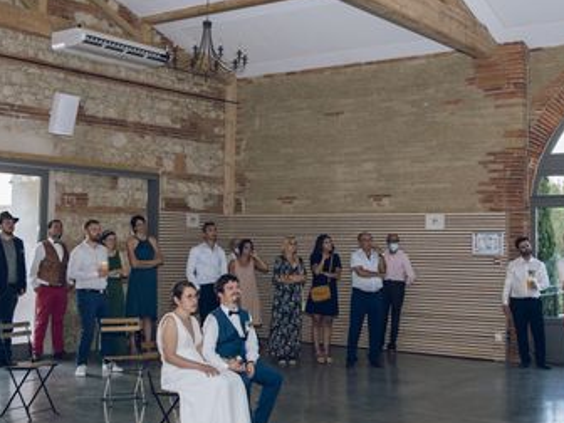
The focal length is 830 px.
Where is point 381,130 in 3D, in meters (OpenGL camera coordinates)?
(1.43, 1.16, -11.74)

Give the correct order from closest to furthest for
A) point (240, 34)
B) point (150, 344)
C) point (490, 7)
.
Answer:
point (150, 344)
point (490, 7)
point (240, 34)

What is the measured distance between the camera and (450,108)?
11.0 m

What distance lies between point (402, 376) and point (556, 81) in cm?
420

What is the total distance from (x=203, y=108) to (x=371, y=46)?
2.87m

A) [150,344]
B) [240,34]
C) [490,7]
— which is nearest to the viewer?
[150,344]

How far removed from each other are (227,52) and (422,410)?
6986 mm

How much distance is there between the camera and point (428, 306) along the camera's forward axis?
36.5ft

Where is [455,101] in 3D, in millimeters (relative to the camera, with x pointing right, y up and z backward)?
(2335, 1478, -11009)

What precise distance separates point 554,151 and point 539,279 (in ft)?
5.59

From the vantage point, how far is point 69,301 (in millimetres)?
10930

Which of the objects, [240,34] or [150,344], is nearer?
[150,344]

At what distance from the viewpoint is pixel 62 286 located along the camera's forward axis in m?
10.3

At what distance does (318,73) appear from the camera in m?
12.4

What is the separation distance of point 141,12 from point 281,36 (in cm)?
201

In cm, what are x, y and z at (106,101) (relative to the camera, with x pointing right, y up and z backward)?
(-236, 149, -1128)

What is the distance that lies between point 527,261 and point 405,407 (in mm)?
3097

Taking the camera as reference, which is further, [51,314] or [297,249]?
[297,249]

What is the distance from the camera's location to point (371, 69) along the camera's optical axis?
1184 centimetres

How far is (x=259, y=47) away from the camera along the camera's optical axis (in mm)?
12284

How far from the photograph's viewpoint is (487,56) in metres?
10.6

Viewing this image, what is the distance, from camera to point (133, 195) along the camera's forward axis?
11.8m

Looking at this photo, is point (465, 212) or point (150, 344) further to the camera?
point (465, 212)
